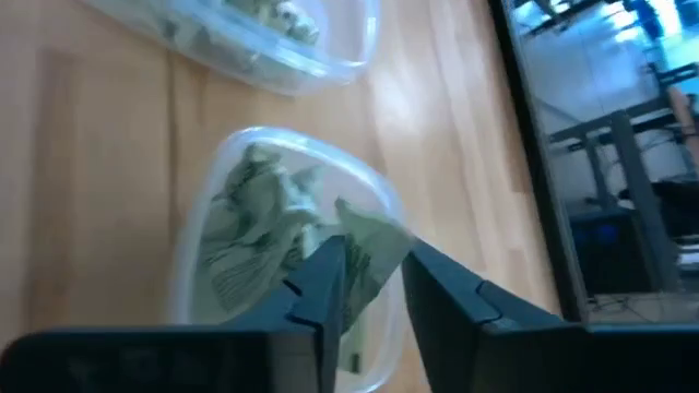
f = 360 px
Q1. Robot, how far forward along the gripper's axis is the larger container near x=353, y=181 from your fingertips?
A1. 1.6 in.

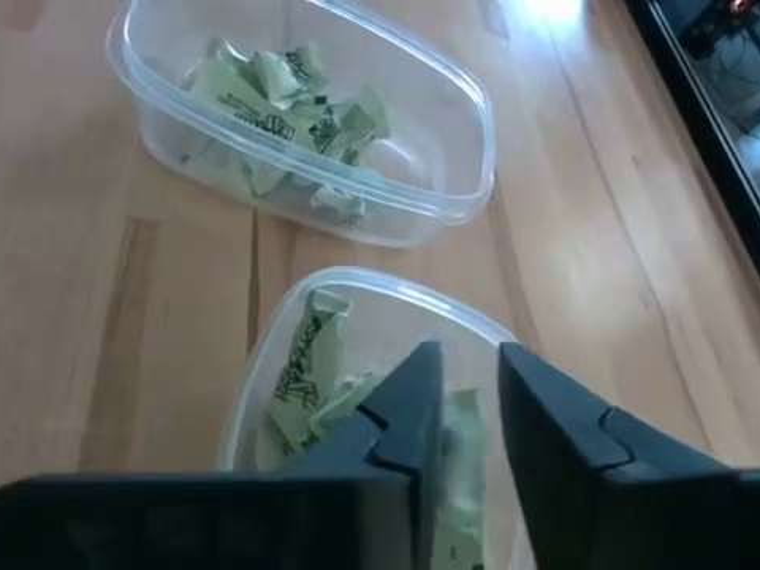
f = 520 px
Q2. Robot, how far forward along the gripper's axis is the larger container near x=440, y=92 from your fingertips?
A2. 6.7 in.

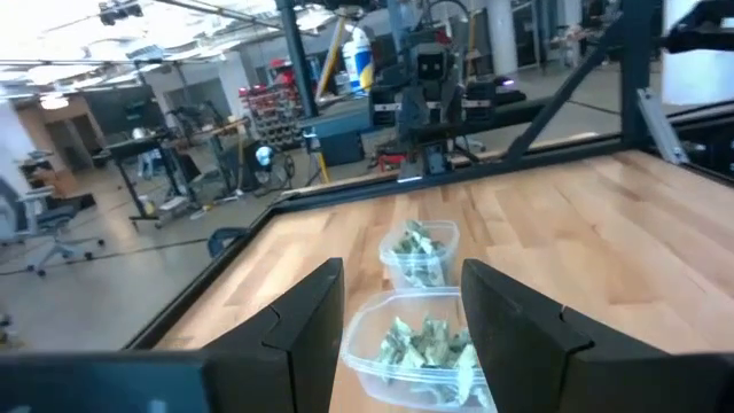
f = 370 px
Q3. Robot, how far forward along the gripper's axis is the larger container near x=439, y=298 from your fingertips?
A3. 6.7 in.

